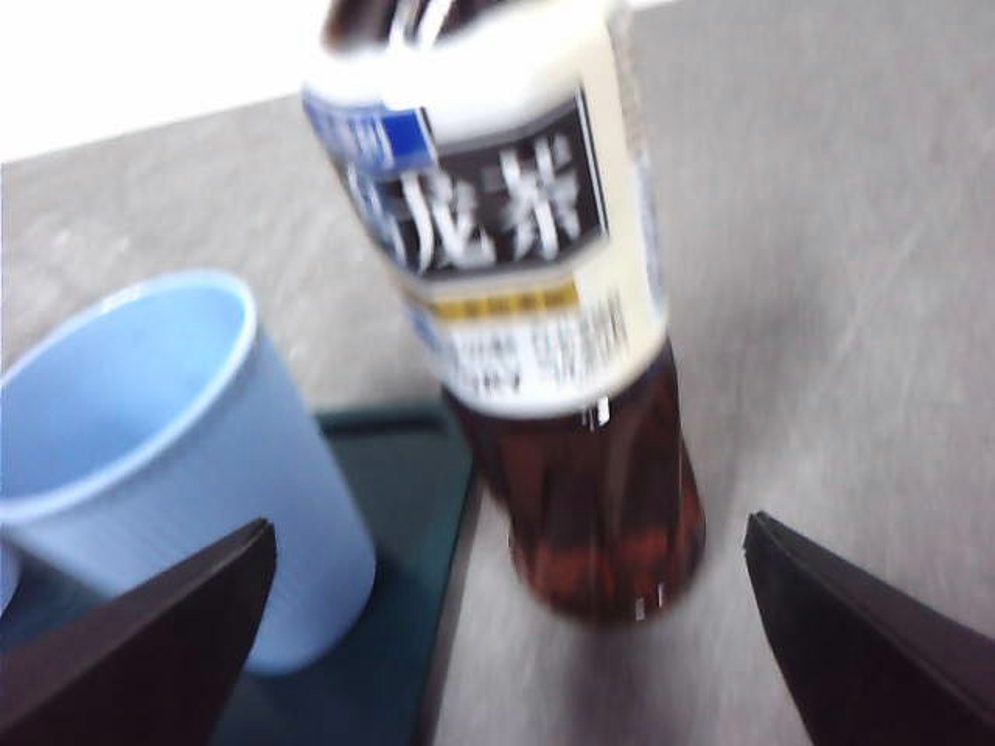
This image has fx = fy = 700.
<question>How far does the camera sit from the bottle? No need to be exact.</question>
<answer>11 centimetres.</answer>
<question>How do I reposition the tool tip sideways and up or down so it's aimed at the bottle? No need to be exact.</question>
<answer>Left by 1 centimetre; up by 7 centimetres.</answer>
